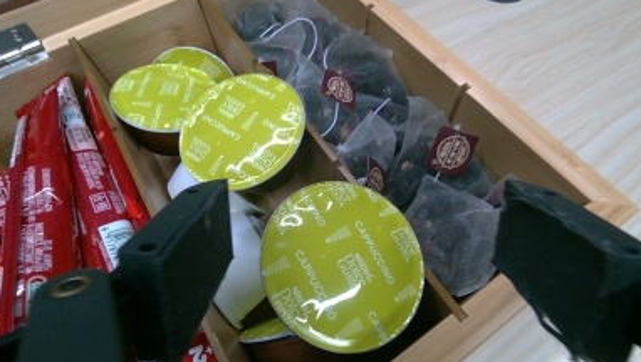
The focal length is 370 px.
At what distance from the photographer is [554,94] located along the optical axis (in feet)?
0.814

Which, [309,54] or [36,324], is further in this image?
[309,54]

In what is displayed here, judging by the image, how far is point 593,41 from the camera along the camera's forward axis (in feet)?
0.890

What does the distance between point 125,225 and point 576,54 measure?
0.315 meters

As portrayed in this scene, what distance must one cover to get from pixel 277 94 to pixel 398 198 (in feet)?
0.234

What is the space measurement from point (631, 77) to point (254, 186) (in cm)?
28.3

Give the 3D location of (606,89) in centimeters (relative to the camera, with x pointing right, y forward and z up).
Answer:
(20.1, 24.8, 6.4)

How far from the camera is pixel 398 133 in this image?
16.6 centimetres

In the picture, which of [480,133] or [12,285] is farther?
[480,133]

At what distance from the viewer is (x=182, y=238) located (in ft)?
0.236

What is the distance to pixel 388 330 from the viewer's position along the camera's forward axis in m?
0.107

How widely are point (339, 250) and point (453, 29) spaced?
0.245 m

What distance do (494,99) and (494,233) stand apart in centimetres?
5.8

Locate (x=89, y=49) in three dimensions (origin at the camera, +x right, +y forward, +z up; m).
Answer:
(-0.124, 0.199, 0.071)

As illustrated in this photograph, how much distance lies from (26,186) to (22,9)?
4.19 inches

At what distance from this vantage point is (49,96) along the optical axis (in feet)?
0.547

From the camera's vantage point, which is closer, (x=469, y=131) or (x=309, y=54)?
(x=469, y=131)

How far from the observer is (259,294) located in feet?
0.502

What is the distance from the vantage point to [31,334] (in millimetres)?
51

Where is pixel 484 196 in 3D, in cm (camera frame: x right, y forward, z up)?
(7.2, 15.8, -0.7)

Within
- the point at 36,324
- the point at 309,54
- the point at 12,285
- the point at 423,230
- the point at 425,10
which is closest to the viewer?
the point at 36,324

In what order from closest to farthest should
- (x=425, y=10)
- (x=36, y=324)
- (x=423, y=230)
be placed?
(x=36, y=324)
(x=423, y=230)
(x=425, y=10)

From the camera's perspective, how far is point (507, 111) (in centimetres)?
15.2
